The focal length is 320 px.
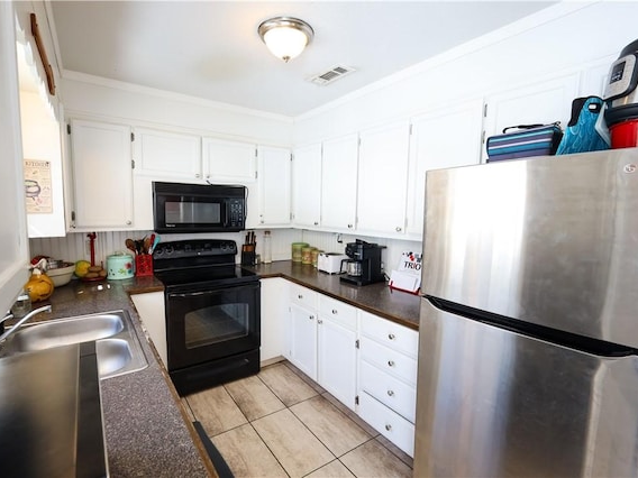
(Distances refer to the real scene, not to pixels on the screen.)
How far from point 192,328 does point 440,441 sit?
1.90 m

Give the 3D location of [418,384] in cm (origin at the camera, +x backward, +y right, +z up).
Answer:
(-153, 48, -69)

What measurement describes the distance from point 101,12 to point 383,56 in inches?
60.5

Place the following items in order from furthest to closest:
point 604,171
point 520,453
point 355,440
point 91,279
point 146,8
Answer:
point 91,279 → point 355,440 → point 146,8 → point 520,453 → point 604,171

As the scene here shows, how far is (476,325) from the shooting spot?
1.27 metres

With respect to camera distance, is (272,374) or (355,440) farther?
(272,374)

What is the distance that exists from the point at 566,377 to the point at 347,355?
1.43 metres

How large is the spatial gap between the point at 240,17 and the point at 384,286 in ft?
6.37

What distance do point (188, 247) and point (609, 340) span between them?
112 inches

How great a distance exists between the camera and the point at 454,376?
1.36m

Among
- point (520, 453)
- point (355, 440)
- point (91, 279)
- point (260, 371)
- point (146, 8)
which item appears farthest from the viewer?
point (260, 371)

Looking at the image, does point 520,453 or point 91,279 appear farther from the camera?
point 91,279

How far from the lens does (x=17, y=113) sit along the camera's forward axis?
0.57 metres

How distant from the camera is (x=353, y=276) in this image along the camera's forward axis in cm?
263

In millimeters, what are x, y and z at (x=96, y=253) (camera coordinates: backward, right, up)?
(-2642, -1829, -116)

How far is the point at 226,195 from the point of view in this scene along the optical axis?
2.90m

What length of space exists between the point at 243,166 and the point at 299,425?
223 centimetres

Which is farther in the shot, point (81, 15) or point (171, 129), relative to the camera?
point (171, 129)

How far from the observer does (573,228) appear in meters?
1.02

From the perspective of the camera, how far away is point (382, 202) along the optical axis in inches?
93.5

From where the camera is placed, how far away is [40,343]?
5.19 feet

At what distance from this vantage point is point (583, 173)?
1005mm

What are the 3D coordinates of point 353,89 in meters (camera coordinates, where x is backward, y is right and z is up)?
(-2.55, 0.27, 1.19)
